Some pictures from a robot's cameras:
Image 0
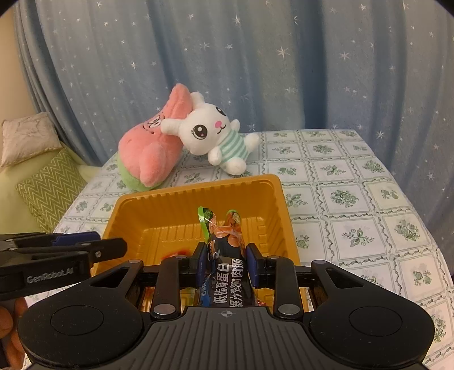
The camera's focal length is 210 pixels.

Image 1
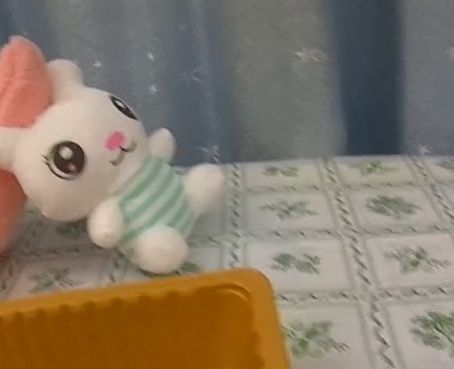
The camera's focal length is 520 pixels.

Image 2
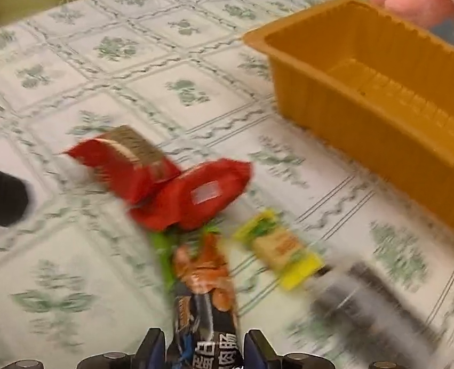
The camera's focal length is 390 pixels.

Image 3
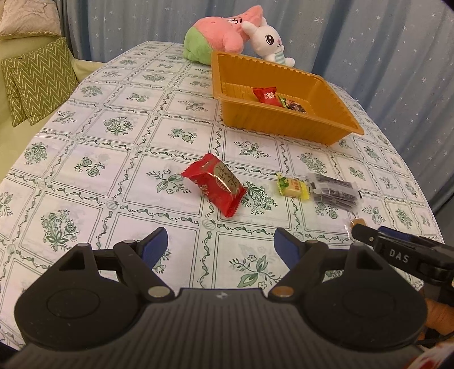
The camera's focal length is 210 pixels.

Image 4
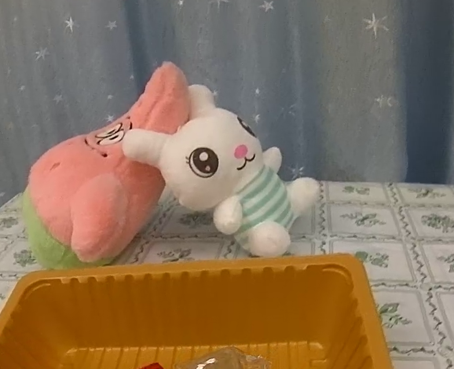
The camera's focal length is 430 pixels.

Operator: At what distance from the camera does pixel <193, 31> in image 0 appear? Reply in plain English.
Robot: Roughly 0.500 metres from the viewpoint.
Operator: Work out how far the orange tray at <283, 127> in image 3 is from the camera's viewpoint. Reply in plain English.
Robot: Approximately 0.323 metres.
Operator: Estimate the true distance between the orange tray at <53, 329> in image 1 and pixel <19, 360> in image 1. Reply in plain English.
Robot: I'd say 0.034 metres.
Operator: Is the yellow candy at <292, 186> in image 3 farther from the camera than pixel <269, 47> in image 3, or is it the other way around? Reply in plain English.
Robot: Pixel <269, 47> in image 3, I'd say.
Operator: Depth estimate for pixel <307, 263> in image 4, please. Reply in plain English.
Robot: Roughly 0.304 metres from the viewpoint.
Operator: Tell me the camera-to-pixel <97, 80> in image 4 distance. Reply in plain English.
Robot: Depth: 0.807 metres.
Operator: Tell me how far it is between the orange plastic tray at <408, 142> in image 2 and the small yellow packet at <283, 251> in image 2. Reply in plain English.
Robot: Around 0.113 metres.
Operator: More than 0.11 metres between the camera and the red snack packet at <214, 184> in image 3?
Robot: Yes
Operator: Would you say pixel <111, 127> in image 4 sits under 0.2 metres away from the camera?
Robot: No
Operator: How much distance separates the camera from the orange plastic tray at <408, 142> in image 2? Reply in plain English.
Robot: 0.239 metres.
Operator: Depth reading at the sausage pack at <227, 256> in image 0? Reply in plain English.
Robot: 0.127 metres, roughly.
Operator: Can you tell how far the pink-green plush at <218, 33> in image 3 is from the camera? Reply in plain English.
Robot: 0.423 metres from the camera.
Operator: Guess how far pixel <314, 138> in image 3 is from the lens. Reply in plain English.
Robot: Around 0.347 metres.
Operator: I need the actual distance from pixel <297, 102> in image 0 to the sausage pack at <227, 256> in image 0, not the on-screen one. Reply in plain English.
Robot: About 0.513 metres apart.
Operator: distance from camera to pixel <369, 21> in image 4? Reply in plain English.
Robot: 0.518 metres or so.
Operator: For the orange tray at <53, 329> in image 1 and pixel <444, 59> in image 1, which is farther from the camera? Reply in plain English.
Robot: Probably pixel <444, 59> in image 1.
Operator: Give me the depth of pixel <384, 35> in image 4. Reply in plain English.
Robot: Estimated at 0.513 metres.
